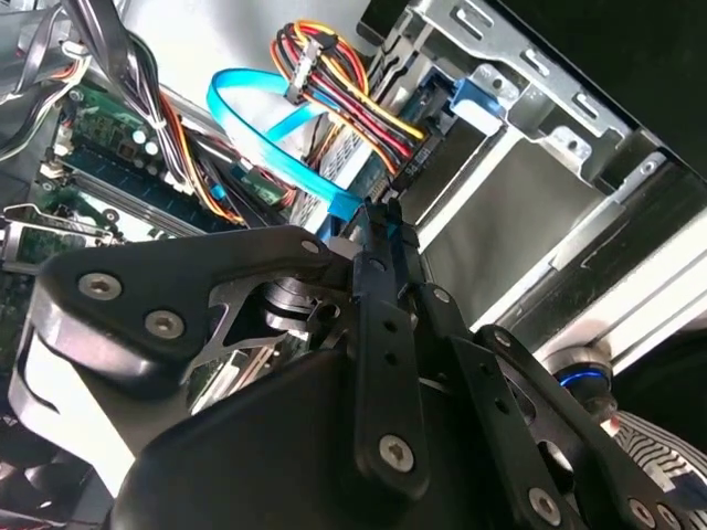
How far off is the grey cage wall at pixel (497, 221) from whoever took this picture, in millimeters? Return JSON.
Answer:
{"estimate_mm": 244}
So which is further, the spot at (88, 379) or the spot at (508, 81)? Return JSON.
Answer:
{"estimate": "spot at (508, 81)"}
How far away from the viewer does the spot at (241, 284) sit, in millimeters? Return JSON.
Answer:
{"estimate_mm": 93}
